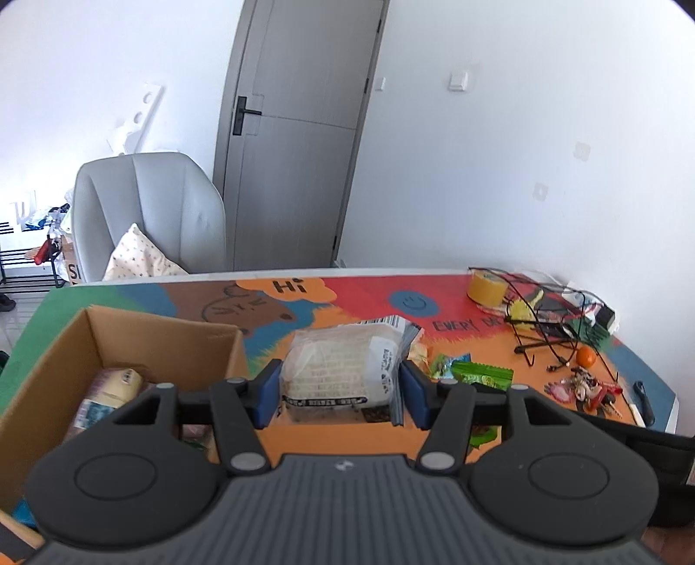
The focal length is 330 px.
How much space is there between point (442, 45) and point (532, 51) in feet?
1.78

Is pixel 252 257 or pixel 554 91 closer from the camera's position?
pixel 554 91

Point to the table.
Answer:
(329, 439)

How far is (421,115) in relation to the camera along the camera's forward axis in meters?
1.35

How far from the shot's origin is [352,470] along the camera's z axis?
0.06 metres

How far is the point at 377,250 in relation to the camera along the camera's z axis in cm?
177.6

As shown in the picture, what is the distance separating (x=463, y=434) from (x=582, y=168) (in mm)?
997

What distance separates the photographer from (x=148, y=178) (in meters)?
0.74

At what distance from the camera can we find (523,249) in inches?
36.81

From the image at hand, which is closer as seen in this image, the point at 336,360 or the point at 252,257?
the point at 336,360

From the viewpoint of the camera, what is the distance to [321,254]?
2.25 meters

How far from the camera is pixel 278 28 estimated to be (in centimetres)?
136.2

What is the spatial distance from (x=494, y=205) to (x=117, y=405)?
1.17m

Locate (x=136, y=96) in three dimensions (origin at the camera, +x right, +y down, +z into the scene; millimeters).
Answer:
(-1114, -1042, 1242)

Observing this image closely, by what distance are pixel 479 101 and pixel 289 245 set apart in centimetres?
147.5

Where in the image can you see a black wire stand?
(542,334)

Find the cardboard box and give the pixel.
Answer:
(91,330)

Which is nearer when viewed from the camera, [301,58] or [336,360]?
[336,360]

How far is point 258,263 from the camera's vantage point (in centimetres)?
208.1

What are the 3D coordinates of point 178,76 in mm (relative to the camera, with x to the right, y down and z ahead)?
(-891, -1154, 1299)
